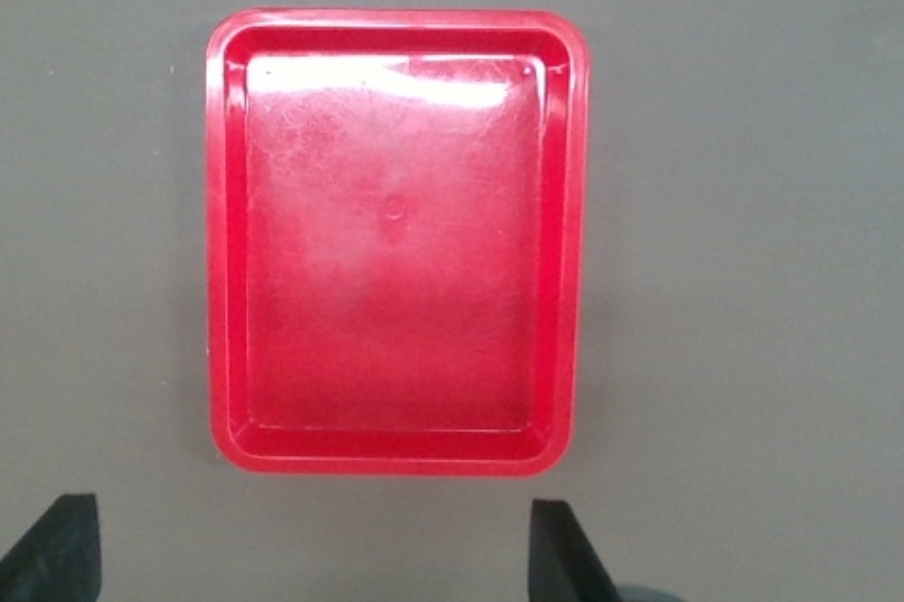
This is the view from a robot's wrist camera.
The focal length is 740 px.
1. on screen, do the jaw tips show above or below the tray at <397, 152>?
below
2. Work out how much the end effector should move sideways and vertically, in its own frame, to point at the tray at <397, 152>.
right by 3.4 cm; up by 8.8 cm
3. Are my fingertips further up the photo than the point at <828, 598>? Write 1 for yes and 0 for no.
1
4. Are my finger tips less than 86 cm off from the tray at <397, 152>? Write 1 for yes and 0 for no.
1
